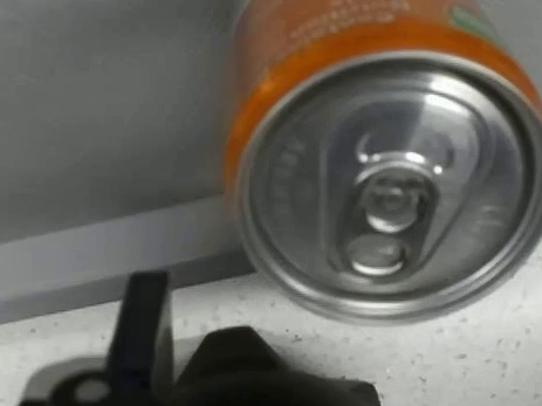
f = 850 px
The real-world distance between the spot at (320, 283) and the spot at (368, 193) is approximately 2cm.
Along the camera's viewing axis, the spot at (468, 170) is 14cm out.
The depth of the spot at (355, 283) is 15cm.
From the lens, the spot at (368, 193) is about 14cm away.
